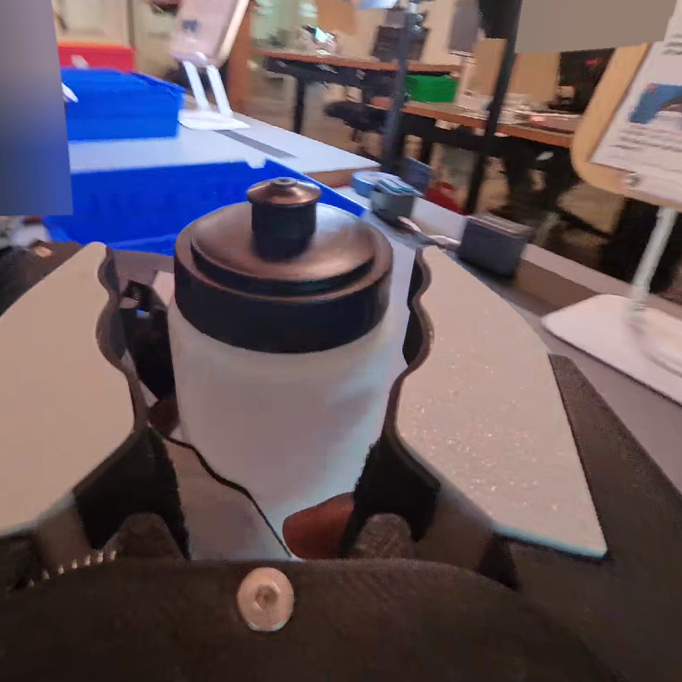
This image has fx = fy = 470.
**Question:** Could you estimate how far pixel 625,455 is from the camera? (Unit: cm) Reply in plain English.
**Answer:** In camera coordinates, pixel 625,455 has a depth of 8.2 cm.

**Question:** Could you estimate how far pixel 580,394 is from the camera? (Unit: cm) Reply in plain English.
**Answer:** In camera coordinates, pixel 580,394 has a depth of 9.0 cm.

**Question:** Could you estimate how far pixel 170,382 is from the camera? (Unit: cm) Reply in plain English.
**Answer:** In camera coordinates, pixel 170,382 has a depth of 22.3 cm.

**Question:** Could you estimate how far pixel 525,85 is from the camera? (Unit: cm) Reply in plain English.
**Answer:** In camera coordinates, pixel 525,85 has a depth of 189.6 cm.

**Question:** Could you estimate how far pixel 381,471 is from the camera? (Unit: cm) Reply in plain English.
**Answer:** In camera coordinates, pixel 381,471 has a depth of 8.1 cm.

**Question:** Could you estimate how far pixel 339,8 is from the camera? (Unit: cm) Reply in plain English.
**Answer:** In camera coordinates, pixel 339,8 has a depth of 251.3 cm.

